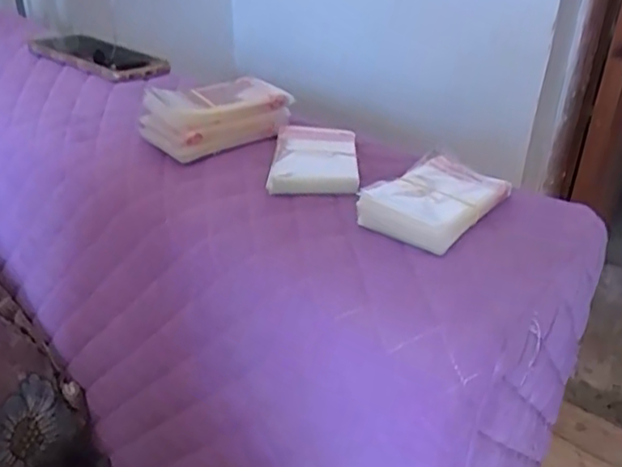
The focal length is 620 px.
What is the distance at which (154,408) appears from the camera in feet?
1.626

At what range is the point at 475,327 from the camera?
0.327m

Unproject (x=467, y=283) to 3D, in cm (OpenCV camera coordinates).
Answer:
(8.8, 2.8, 34.9)

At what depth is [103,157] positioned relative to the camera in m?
0.522

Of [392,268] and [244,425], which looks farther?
[244,425]

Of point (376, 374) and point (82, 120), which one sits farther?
point (82, 120)

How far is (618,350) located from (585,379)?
0.328 ft

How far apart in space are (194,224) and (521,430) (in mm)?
261

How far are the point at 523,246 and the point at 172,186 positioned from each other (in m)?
0.258

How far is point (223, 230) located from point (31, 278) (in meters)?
0.266

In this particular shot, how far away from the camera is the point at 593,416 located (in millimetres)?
1295

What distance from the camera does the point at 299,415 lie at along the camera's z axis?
38.3 cm

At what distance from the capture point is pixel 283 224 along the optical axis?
41.4cm

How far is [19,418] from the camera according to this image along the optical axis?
1.748 ft

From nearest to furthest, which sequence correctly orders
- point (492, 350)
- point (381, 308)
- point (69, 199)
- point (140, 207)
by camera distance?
1. point (492, 350)
2. point (381, 308)
3. point (140, 207)
4. point (69, 199)

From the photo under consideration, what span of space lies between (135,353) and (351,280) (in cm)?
21.8

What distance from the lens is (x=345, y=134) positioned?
50.3 centimetres

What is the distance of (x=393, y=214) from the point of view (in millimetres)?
381

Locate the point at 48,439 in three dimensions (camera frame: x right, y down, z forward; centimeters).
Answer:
(-23.3, 18.2, 54.8)

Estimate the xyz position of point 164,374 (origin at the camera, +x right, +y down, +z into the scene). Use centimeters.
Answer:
(-11.3, 10.9, 47.7)

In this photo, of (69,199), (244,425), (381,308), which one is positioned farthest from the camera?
(69,199)

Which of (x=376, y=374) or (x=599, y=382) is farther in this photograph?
(x=599, y=382)
